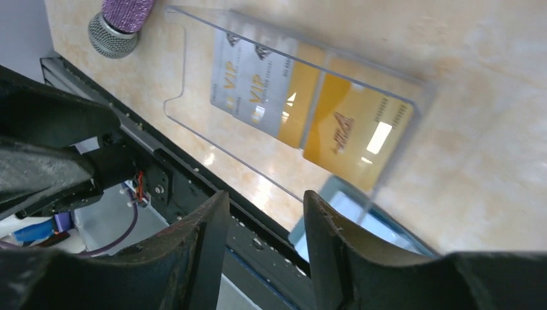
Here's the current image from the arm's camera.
What distance is the spot at column 501, row 83 from the camera at?
Roughly 6.3 inches
Is it more than 9 inches from the camera to the spot at column 69, row 201? Yes or no?
Yes
For the log: distance between the spot at column 344, row 37 and the spot at column 526, row 73?
Roughly 4.3 inches
Report the depth value at the spot at column 433, row 26.
Roughly 6.7 inches
Work out how far the spot at column 226, row 258 is from the camera's viewpoint.
Roughly 15.6 inches
Estimate the camera's range to the spot at column 526, row 73.
Roughly 6.0 inches
Range to the spot at column 344, row 37?
Roughly 8.0 inches
Please tell me the depth of the spot at column 395, row 233 as seen from the camera.
Roughly 8.9 inches
